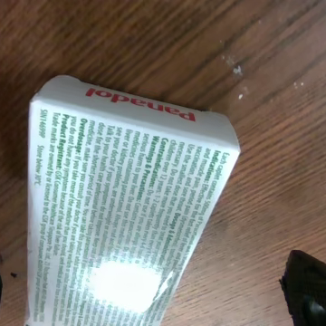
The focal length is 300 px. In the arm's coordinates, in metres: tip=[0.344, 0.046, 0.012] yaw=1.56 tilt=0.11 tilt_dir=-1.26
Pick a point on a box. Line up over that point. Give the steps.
Box: pixel (125, 236)
Spot straight below the gripper: (142, 267)
Error right in the picture ≈ -0.004 m
Error up in the picture ≈ 0.018 m
Picture right, in the arm's axes = (cos(yaw), sin(yaw)) = (cos(1.56), sin(1.56)) = (0.011, 1.000)
Picture up, in the arm's axes = (-sin(yaw), cos(yaw)) = (-1.000, 0.011)
Move = error right · picture right + error up · picture up = -0.004 · (0.011, 1.000) + 0.018 · (-1.000, 0.011) = (-0.018, -0.004) m
Target = tip + move = (0.344, 0.046) + (-0.018, -0.004) = (0.326, 0.042) m
Length of the move = √((-0.018)² + (-0.004)²) = 0.018 m
Already lined up (within 0.02 m)? 0.018 < 0.02, so yes
